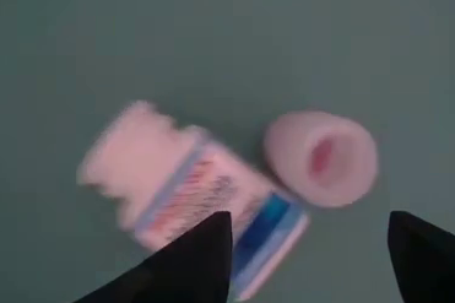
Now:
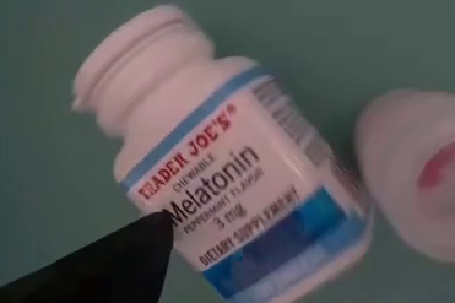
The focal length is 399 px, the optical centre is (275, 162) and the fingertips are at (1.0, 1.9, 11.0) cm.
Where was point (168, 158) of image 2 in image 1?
[169, 198]
